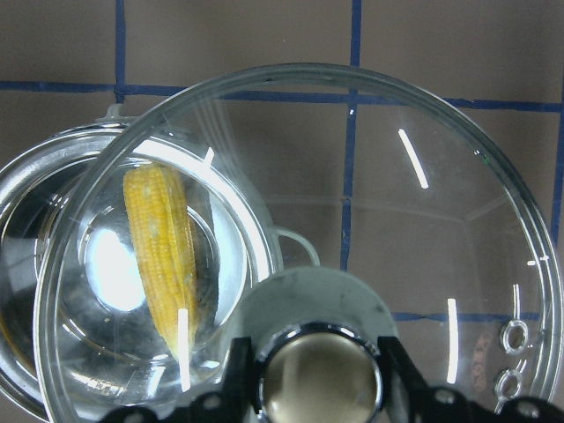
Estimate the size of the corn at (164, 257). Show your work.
Real size ≈ 14.1 cm
Opposite edges: (149, 164), (177, 332)
Size in pixels = √((177 − 149)² + (332 − 164)²) = 170 px
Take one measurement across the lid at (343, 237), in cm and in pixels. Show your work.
Real size ≈ 22.5 cm
Opposite edges: (49, 246), (546, 232)
Size in pixels = √((546 − 49)² + (246 − 232)²) = 497 px
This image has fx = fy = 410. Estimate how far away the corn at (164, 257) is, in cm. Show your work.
Depth = focal length × real size ÷ size in pixels = 410 × 14.1 ÷ 170 = 34.0 cm
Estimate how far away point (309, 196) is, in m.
0.441
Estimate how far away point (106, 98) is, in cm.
42.0
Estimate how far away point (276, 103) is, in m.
0.429
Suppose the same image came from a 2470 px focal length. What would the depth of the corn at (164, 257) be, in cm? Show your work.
Depth = focal length × real size ÷ size in pixels = 2470 × 14.1 ÷ 170 = 204.9 cm
